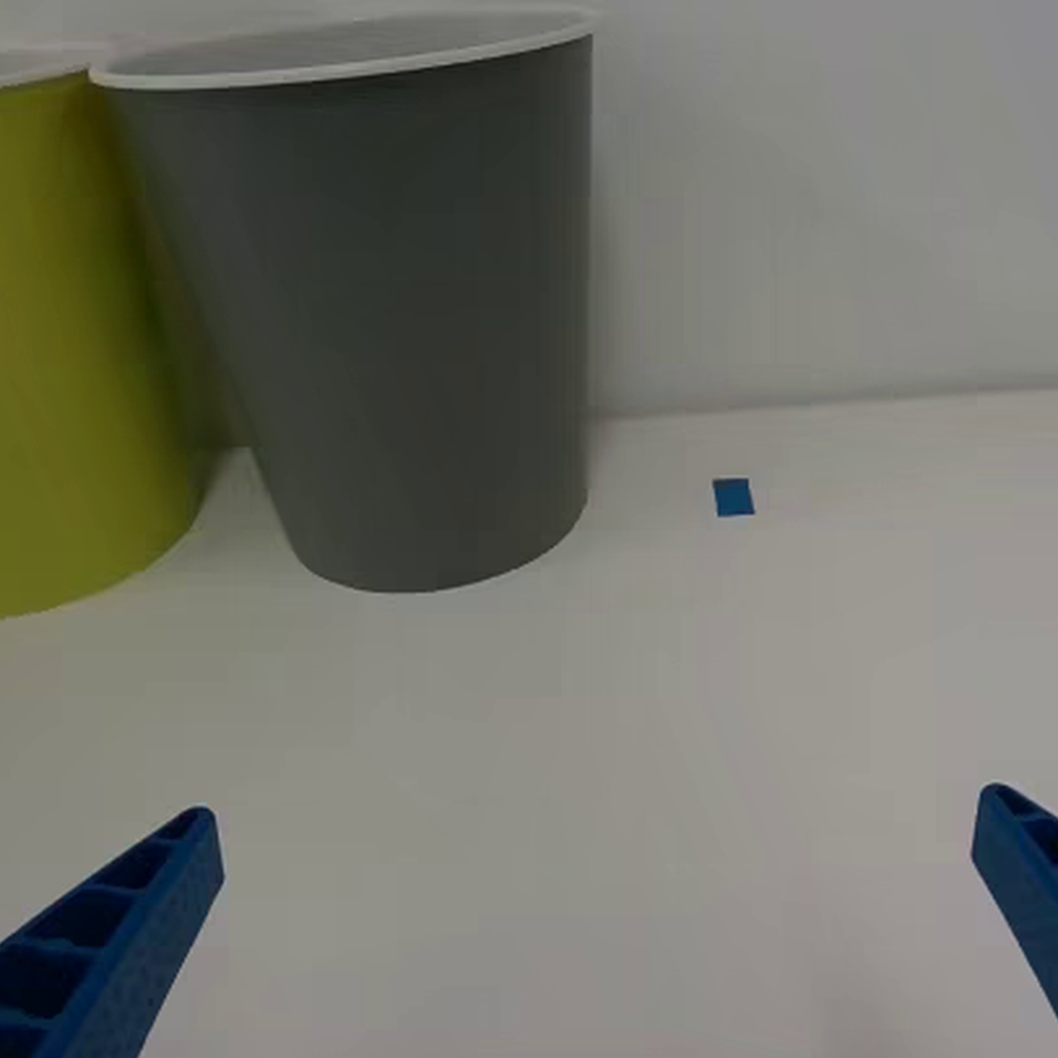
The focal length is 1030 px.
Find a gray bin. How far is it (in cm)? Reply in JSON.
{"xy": [396, 310], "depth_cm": 39.7}
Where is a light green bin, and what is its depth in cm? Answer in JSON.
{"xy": [61, 352], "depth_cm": 43.5}
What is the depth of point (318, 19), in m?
0.51
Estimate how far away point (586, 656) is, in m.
0.43
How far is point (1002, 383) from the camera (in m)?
0.62
